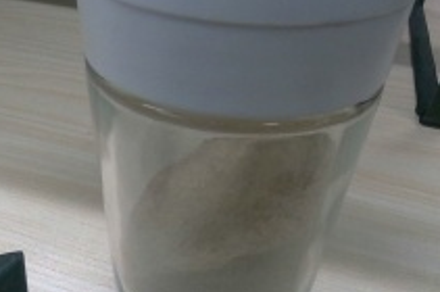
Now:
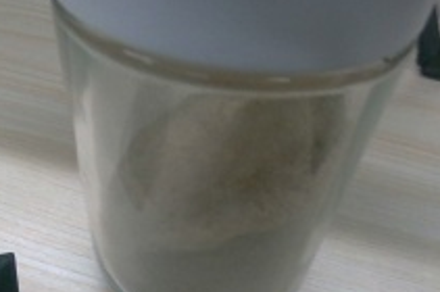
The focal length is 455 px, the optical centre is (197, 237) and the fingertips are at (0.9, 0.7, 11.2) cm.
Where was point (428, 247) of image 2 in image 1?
[427, 280]
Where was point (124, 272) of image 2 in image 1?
out of view
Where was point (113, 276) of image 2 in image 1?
out of view
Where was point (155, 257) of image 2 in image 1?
[167, 278]
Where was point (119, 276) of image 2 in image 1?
out of view
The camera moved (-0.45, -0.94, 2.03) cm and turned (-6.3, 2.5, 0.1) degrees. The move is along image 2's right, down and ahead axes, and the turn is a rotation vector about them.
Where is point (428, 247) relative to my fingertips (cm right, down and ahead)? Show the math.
Same point in image 1: (427, 280)
Lens distortion: small
Corrected for the turn = (427, 280) rotated by (6.3, -2.5, -0.1) degrees = (402, 229)
Disparity in x = 402 − 428 = -26 px
Pixels from centre = 402 − 197 = 205 px
Depth = (focal length × move right − pixels from centre × move ahead) ÷ disparity = (455 × (-0.45) − 205 × 2.03) ÷ (-26) = (-204.75 − 416.15) ÷ (-26) = -620.9 ÷ (-26) = 23.9 cm
Right of the camera = (x − centre x) × depth ÷ focal length = (428 − 197) × 23.9 ÷ 455 = 12.1 cm
Down from the camera = (y − centre y) × depth ÷ focal length = (247 − 237) × 23.9 ÷ 455 = 0.5 cm
Offset = (right, down, depth) − fingertips = (12.1, 0.5, 23.9) − (0.9, 0.7, 11.2) = (11.2, -0.2, 12.7) cm
Would closing now pinch that exact spot? no
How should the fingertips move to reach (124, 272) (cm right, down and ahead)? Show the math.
Same point in image 1: out of view, so can't triangulate
Depth ≈ 16.8 cm
Right of the camera = (x − centre x) × depth ÷ focal length = (124 − 197) × 16.8 ÷ 455 = -2.7 cm
Down from the camera = (y − centre y) × depth ÷ focal length = (272 − 237) × 16.8 ÷ 455 = 1.3 cm
Offset = (right, down, depth) − fingertips = (-2.7, 1.3, 16.8) − (0.9, 0.7, 11.2) = (-3.6, 0.6, 5.6) cm
Would closing now pinch that exact spot? no
